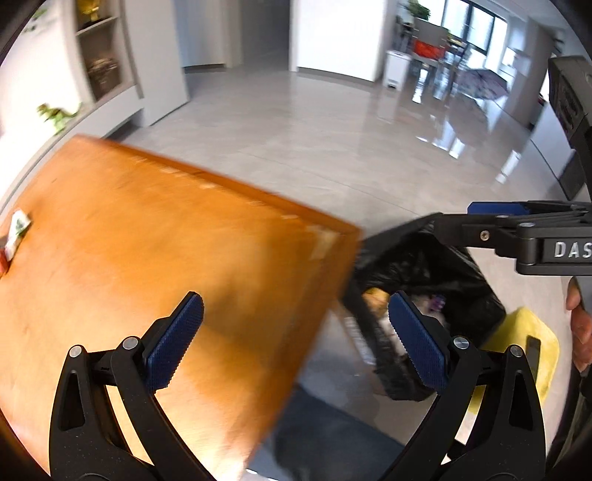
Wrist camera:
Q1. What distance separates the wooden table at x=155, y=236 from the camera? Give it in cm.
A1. 17.2 cm

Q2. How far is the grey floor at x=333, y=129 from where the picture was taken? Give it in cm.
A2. 108.0 cm

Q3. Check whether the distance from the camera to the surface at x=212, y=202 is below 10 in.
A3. yes

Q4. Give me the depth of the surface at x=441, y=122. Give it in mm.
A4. 1268 mm

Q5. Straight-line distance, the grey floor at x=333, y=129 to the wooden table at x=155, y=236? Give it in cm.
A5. 112.0 cm

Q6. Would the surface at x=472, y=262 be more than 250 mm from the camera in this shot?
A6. yes

